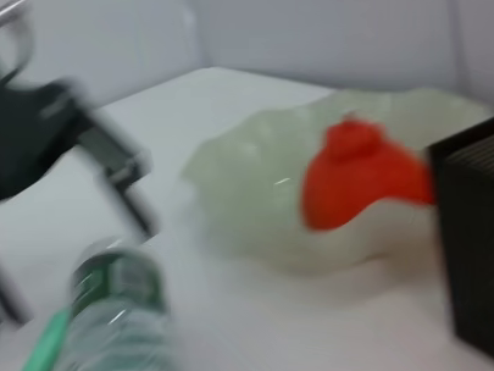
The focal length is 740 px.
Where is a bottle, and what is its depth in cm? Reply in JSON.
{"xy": [122, 370], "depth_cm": 35.9}
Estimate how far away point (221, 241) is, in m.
0.541
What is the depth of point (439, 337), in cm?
38.6
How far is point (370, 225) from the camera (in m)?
0.418
